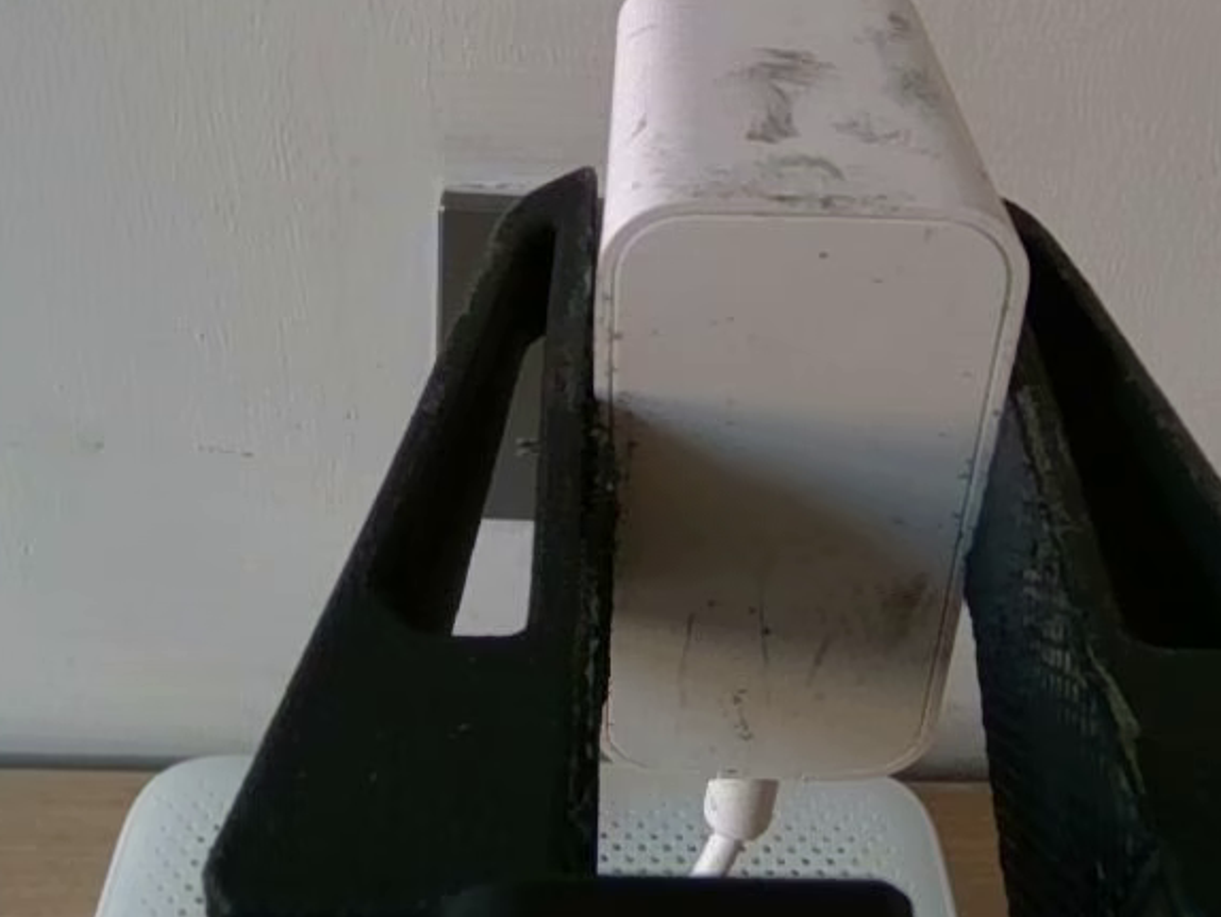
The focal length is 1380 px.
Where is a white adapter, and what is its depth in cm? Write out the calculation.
Position in the image: (813, 262)
Opposite edges: (597, 365), (1005, 389)
Size in pixels = √((1005 − 597)² + (389 − 365)²) = 409 px
Actual size ≈ 2.9 cm
Depth = focal length × actual size ÷ size in pixels = 1380 × 2.9 ÷ 409 = 9.8 cm
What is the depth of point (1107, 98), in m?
0.305
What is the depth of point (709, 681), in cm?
11.2
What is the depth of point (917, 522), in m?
0.103
